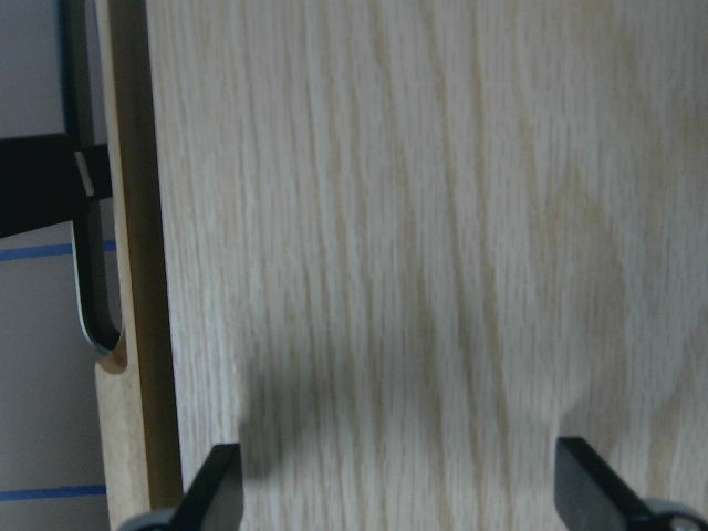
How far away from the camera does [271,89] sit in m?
0.15

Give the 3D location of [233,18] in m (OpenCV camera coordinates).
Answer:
(-0.035, -0.072, 0.148)

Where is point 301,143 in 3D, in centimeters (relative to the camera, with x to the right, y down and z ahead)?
(-1.6, -3.6, 14.9)

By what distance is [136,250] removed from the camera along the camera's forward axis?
17.0 cm

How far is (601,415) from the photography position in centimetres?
14.7

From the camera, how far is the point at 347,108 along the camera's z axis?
0.15m

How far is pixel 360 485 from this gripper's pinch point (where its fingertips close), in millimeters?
14

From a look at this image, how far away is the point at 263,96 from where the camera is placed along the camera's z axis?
149 mm

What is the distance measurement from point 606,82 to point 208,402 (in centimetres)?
14.7

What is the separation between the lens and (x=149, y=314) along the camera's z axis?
170mm

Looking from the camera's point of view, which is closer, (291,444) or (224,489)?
(224,489)

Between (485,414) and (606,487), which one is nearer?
(606,487)

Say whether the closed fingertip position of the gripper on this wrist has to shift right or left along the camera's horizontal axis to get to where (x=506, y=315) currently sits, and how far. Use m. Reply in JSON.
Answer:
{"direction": "right", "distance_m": 0.031}

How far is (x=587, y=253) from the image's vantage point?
0.14 meters

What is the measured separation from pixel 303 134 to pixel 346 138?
0.01 metres

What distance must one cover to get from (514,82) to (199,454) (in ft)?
0.47

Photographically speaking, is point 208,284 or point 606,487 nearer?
point 606,487

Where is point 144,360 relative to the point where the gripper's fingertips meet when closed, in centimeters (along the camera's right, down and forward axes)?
(-8.1, -2.8, 0.7)

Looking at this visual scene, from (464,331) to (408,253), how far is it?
0.090ft

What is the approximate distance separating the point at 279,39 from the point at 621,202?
0.11 metres

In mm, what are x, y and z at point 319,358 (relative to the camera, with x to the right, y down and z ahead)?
(-11, 27, 153)

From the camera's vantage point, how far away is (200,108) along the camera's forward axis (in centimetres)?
15.1

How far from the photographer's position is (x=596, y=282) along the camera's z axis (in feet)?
0.47

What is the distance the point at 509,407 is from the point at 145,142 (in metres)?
0.15
